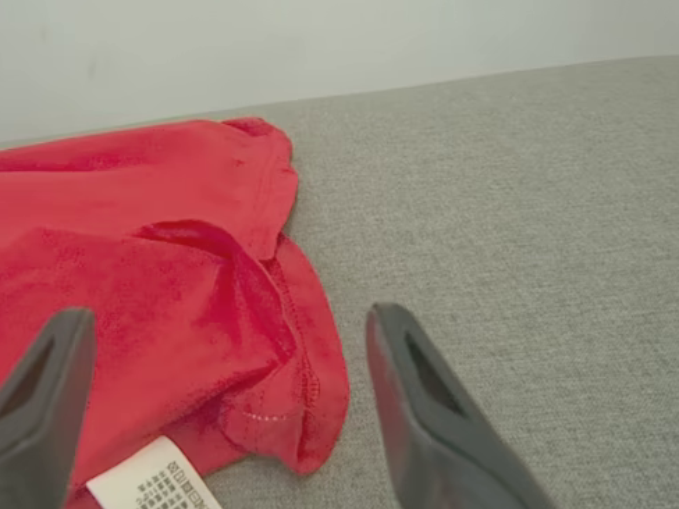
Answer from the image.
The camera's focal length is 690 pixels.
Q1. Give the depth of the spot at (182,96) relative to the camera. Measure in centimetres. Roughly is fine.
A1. around 63 centimetres

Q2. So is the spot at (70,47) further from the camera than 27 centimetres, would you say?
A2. yep

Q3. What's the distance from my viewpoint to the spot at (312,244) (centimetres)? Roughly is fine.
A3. around 29 centimetres

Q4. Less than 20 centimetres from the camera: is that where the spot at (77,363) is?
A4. yep

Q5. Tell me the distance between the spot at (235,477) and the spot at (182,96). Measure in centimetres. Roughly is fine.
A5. around 50 centimetres

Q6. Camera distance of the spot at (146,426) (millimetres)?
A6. around 187 millimetres

